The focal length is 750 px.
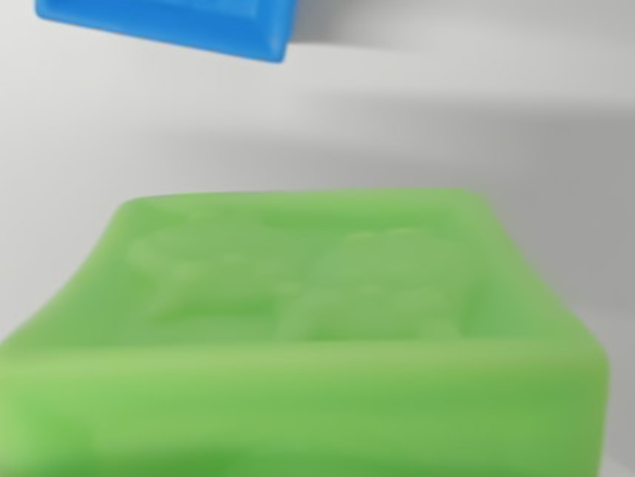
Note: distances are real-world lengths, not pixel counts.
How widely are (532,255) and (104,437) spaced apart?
7.07 inches

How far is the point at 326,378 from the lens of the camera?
0.07 meters

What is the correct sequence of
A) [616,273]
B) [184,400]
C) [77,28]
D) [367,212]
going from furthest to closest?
1. [616,273]
2. [77,28]
3. [367,212]
4. [184,400]

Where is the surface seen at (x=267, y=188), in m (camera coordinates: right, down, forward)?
(-0.015, -0.015, 0.223)

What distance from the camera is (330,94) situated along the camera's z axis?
0.21m

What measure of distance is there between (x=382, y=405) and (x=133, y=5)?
118mm

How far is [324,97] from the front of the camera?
8.45 inches

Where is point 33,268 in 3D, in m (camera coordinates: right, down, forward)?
(-0.087, 0.009, 0.231)

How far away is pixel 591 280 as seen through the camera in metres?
0.23

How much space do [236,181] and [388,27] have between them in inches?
2.46

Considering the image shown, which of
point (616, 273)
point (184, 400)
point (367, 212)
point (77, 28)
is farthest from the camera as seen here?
point (616, 273)

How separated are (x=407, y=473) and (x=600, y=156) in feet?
0.56

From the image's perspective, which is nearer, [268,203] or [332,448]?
[332,448]

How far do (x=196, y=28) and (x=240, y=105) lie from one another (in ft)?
0.19

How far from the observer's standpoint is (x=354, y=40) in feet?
0.69

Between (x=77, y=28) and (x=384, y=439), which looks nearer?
(x=384, y=439)

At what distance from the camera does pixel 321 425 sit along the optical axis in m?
0.07

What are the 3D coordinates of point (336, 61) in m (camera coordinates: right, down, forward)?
(0.005, -0.050, 0.211)

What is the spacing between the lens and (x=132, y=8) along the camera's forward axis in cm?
15.8

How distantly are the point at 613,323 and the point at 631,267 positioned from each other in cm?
1.9

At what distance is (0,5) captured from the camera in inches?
8.15

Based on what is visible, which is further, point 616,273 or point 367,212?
point 616,273

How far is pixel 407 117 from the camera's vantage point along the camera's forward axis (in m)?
0.22
